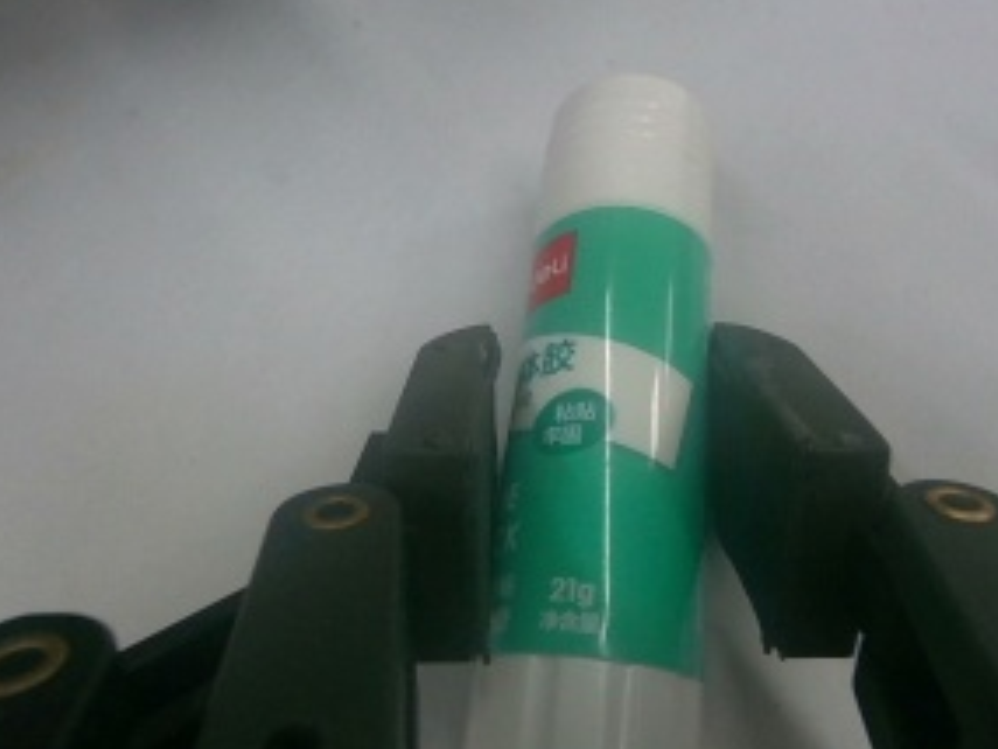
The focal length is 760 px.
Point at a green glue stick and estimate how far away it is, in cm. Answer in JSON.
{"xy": [583, 719], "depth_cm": 6.7}
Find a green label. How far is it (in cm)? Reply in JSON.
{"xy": [597, 544], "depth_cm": 7.3}
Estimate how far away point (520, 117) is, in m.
0.140
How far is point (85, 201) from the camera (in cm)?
13.2
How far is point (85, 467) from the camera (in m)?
0.109
